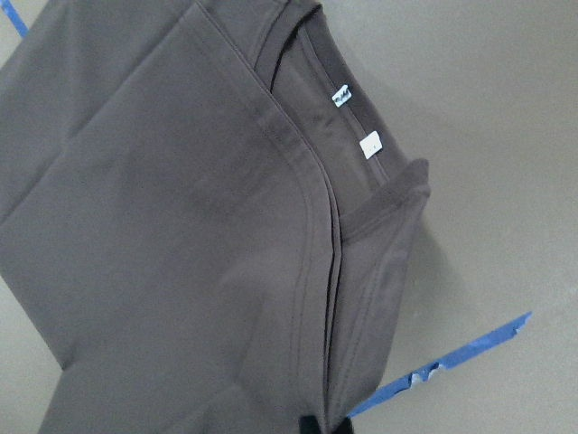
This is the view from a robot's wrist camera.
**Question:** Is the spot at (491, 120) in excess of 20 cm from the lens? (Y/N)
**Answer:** Y

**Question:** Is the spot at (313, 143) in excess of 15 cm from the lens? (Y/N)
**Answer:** Y

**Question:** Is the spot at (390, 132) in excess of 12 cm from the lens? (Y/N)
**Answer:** Y

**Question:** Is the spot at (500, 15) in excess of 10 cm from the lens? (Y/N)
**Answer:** Y

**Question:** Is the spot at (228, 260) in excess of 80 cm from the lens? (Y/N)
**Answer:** N

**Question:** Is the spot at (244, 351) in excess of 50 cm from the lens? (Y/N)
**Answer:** N

